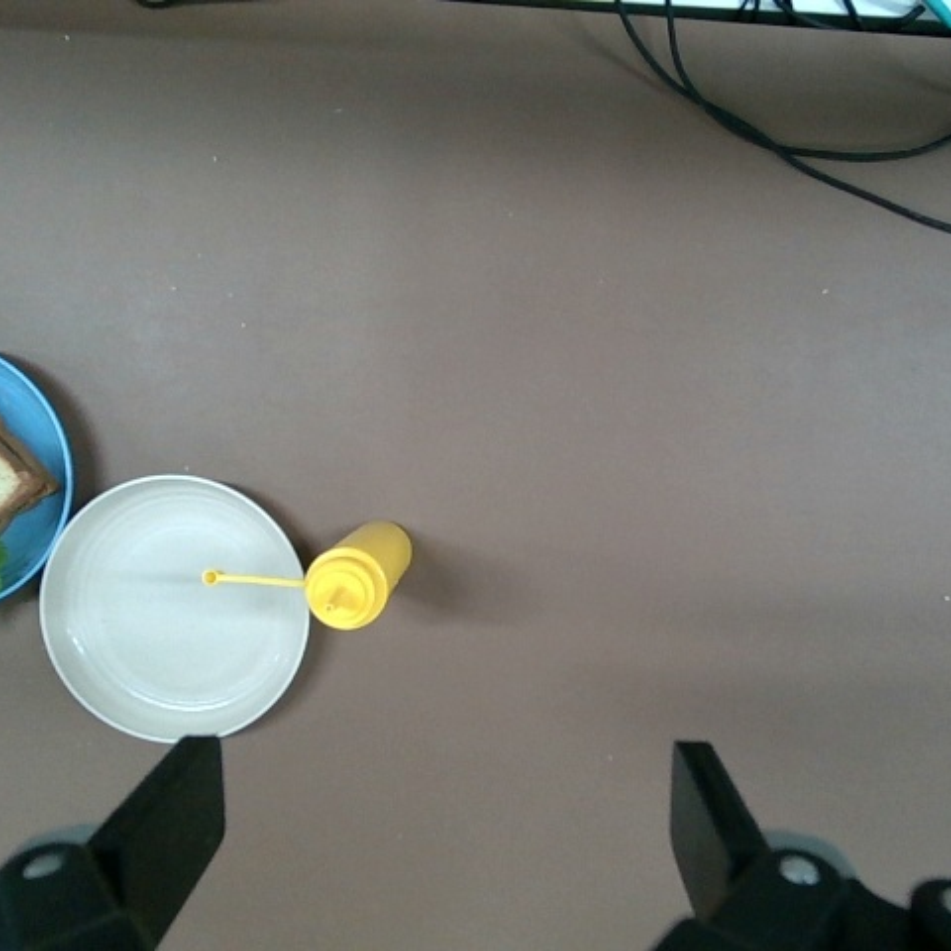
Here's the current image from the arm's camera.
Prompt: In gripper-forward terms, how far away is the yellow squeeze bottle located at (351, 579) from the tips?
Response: Around 0.268 meters to go.

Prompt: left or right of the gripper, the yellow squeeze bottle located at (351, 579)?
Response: Pretty sure it's left.

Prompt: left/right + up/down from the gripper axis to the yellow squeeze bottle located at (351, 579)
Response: Move the gripper 0.073 meters to the left and 0.028 meters down.

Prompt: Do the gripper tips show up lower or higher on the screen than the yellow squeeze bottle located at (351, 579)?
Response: The gripper tips are lower in the image.

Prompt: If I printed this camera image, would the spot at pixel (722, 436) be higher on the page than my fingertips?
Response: Yes.

